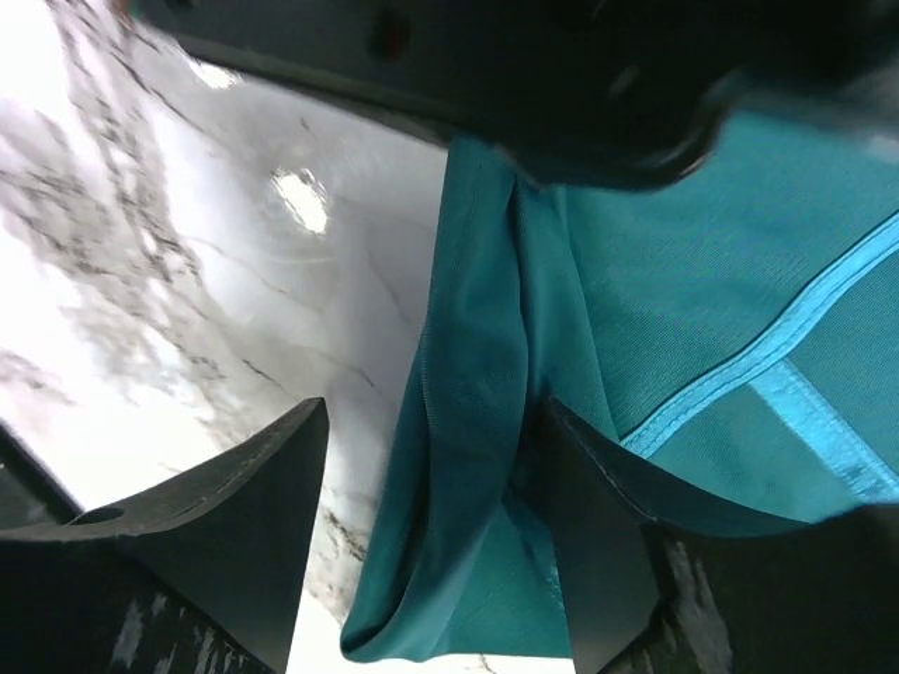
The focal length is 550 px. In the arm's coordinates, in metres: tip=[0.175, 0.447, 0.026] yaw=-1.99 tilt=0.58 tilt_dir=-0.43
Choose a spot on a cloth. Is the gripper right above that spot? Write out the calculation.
Cloth: at (710, 316)
Going straight down, the gripper lands at: (430, 412)
Gap right in the image ~ 0.076 m
Gap up in the image ~ 0.024 m
Image right, in the arm's axes = (cos(yaw), sin(yaw)) = (cos(-1.99), sin(-1.99)) = (-0.407, -0.913)
Image up, in the arm's axes = (-sin(yaw), cos(yaw)) = (0.913, -0.407)
Move = gap right * image right + gap up * image up = 0.076 * (-0.407, -0.913) + 0.024 * (0.913, -0.407) = (-0.009, -0.079) m
Target = tip + move = (0.175, 0.447) + (-0.009, -0.079) = (0.166, 0.368) m
Distance to move = sqrt((-0.009)**2 + (-0.079)**2) = 0.080 m
Lined up (within 0.02 m)? 0.080 >= 0.02, so no
